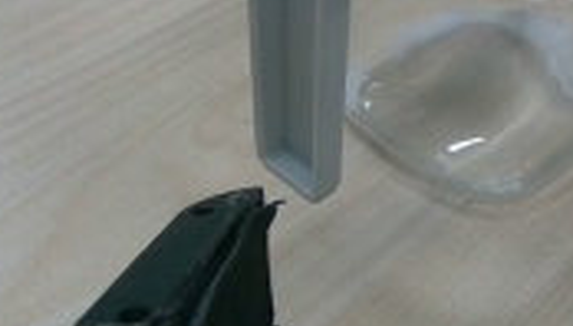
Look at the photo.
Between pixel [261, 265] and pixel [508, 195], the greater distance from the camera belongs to pixel [508, 195].
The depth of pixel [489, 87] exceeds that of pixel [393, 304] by 51 millimetres.
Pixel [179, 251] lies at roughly 84 millimetres from the camera.
